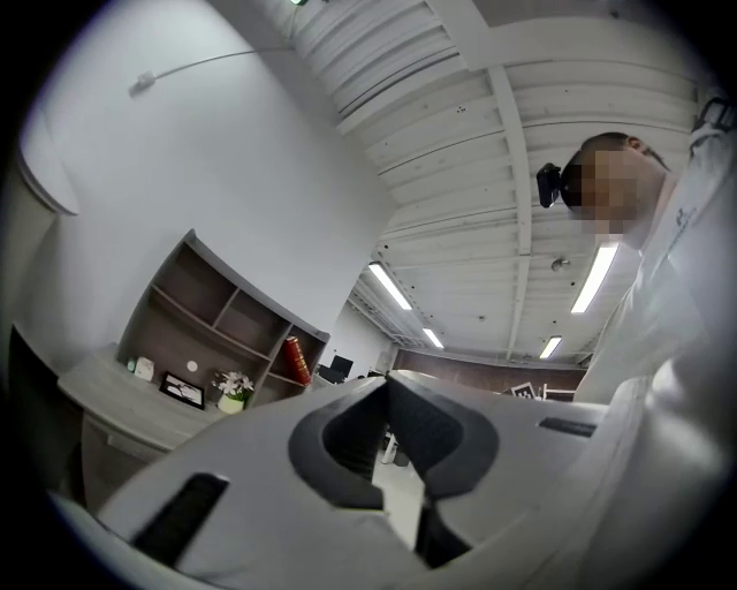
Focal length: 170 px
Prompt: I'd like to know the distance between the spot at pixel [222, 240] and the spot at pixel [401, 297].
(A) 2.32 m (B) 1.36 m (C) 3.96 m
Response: A

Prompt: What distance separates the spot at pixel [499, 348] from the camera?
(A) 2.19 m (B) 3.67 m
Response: B

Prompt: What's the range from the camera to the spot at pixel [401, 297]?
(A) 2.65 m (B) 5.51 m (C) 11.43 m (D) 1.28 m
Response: A

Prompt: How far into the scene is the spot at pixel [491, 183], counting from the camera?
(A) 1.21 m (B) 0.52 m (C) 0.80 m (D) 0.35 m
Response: A

